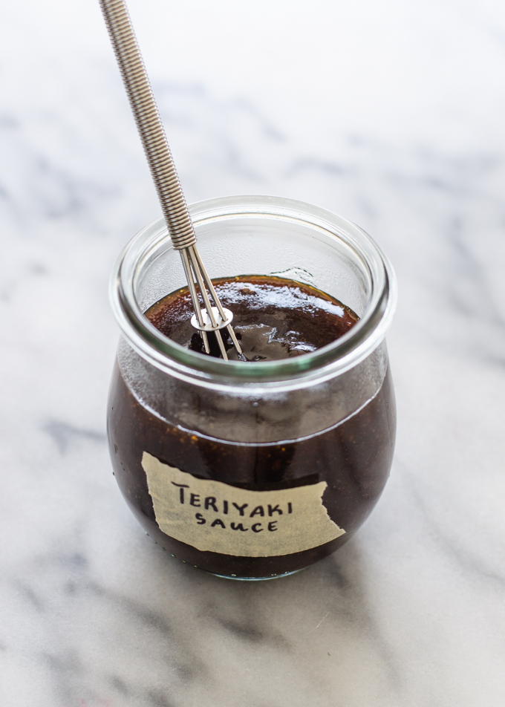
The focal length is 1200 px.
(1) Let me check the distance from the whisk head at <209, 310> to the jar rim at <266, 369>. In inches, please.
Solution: 1.3
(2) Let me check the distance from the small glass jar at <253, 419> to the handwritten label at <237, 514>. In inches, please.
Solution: 1.0
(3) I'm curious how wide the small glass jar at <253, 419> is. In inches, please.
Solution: 2.8
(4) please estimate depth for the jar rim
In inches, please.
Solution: 10.9
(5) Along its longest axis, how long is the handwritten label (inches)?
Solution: 1.9
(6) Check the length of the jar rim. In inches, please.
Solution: 2.7
